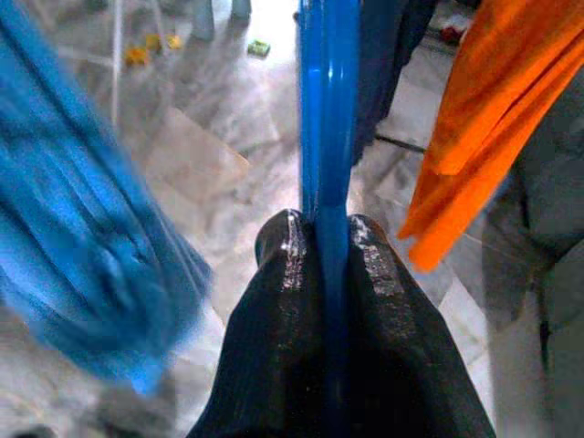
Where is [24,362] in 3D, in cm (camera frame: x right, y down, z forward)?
(-49.2, 27.1, 67.8)

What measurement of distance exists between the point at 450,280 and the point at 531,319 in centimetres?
20.5

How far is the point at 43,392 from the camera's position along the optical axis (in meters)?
0.66

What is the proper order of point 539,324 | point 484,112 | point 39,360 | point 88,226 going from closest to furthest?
point 88,226, point 484,112, point 39,360, point 539,324

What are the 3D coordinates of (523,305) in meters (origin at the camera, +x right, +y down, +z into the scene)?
(0.560, 0.217, 0.888)

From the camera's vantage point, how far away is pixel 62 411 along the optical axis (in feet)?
2.13

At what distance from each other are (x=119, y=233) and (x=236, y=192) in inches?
29.20

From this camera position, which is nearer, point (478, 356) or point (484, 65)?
point (484, 65)

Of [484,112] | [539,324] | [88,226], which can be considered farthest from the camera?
[539,324]

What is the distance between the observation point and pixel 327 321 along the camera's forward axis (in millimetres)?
70

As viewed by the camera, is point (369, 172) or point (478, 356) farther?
point (369, 172)

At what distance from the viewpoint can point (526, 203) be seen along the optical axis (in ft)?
3.33

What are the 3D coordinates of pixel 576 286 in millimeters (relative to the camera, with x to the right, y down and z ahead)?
(597, 150, 771)

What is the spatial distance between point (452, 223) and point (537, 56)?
0.817 ft

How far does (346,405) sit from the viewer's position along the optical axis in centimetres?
6.7

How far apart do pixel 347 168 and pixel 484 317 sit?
935 millimetres

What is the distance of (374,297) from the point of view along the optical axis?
0.210 feet

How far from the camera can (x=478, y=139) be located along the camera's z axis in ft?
1.57

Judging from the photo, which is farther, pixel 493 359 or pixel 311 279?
pixel 493 359

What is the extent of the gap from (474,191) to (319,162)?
0.51 m

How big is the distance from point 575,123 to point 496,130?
0.53 metres

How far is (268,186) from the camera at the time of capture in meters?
0.97

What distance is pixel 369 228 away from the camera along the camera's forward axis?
0.08 m
